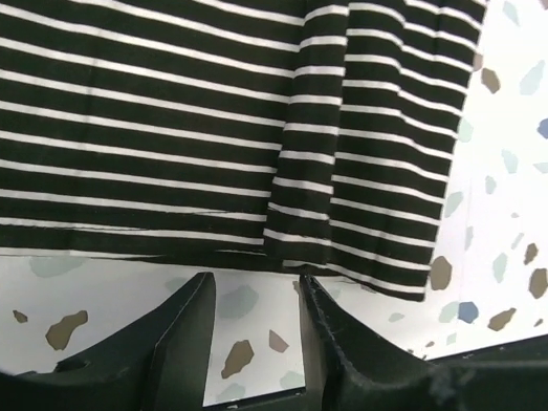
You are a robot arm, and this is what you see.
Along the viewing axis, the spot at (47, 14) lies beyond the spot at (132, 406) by 7.7 centimeters.
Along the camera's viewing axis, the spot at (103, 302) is 16.3 centimeters out.
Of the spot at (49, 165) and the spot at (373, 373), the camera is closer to the spot at (373, 373).
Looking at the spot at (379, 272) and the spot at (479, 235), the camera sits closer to the spot at (379, 272).
